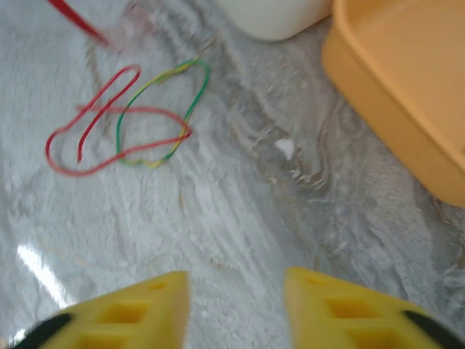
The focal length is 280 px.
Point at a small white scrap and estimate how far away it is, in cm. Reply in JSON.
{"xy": [285, 145], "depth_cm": 27.6}
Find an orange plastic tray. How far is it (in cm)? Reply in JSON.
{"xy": [394, 52], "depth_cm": 31.7}
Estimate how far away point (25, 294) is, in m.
0.215
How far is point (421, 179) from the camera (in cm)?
26.7
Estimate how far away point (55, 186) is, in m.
0.239
